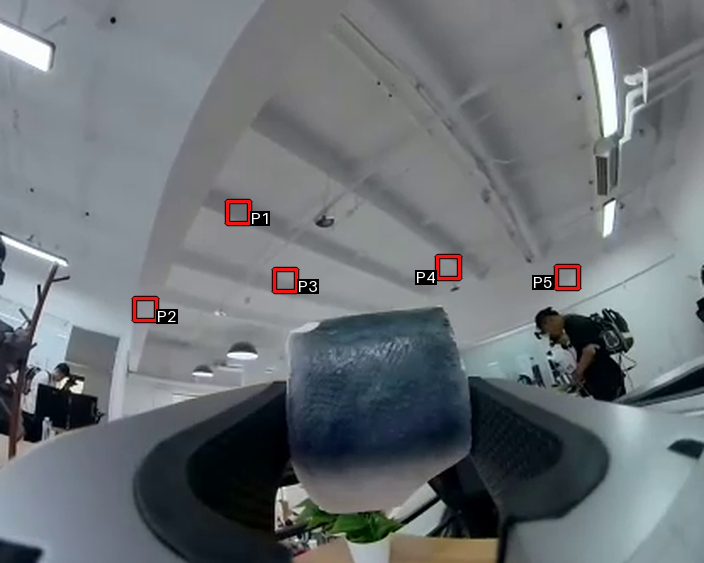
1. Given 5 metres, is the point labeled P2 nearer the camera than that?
yes
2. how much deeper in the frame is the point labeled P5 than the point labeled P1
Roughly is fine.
0.9 metres
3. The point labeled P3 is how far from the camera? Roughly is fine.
5.0 metres
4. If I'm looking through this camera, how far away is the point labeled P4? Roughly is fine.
5.2 metres
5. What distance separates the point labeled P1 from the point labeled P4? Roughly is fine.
4.1 metres
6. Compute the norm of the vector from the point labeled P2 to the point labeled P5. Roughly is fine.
6.7 metres
